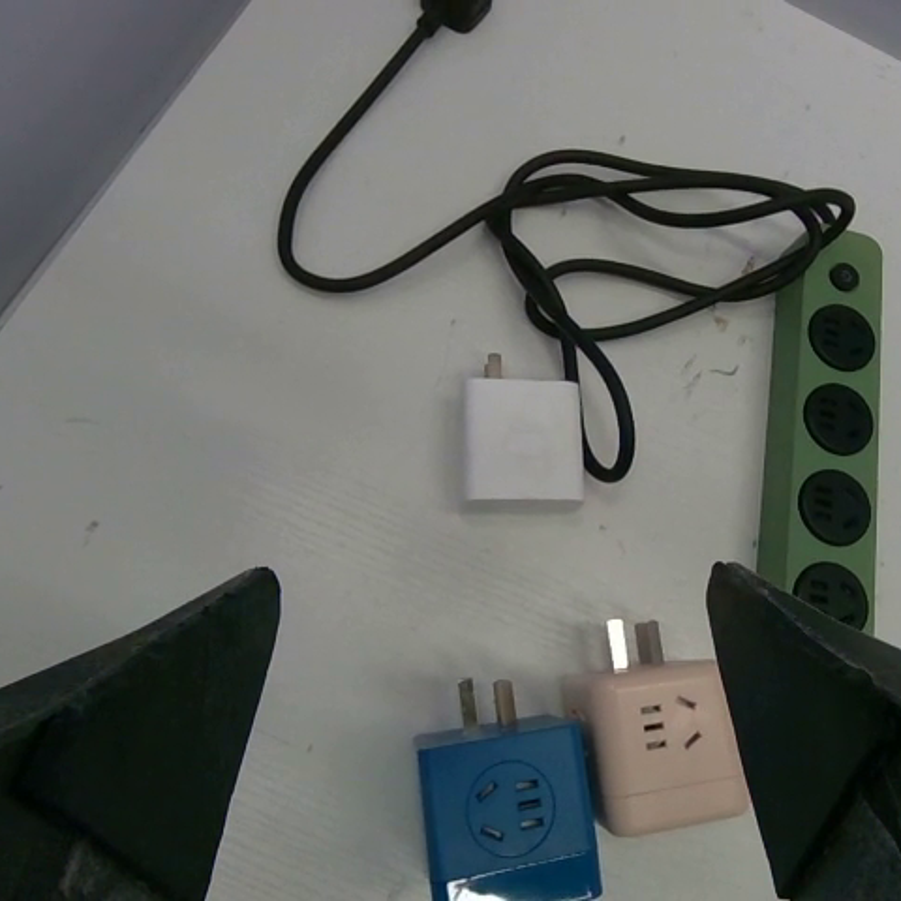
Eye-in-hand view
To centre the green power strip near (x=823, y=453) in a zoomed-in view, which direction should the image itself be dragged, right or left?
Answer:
left
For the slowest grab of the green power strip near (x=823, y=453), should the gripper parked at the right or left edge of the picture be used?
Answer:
left
